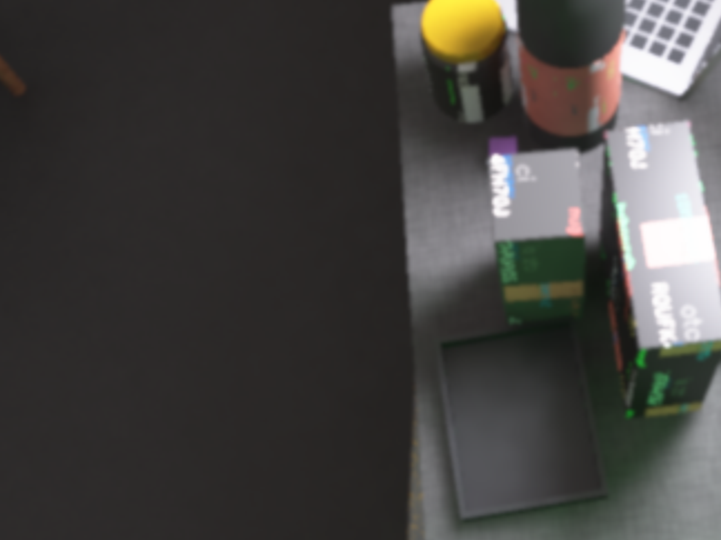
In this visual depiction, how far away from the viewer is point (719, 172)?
1.060 m

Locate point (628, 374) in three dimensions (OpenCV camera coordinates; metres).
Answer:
(0.211, 0.082, 0.920)

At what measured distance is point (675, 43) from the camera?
1100 mm

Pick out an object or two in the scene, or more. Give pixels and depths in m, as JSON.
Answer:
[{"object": "jar", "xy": [466, 54], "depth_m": 1.011}]

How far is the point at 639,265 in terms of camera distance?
832 millimetres

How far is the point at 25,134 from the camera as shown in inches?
89.12

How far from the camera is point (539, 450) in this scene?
0.993 metres

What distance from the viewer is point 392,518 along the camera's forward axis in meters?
1.888

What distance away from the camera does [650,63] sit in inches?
43.20

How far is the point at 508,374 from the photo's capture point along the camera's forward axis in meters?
1.022
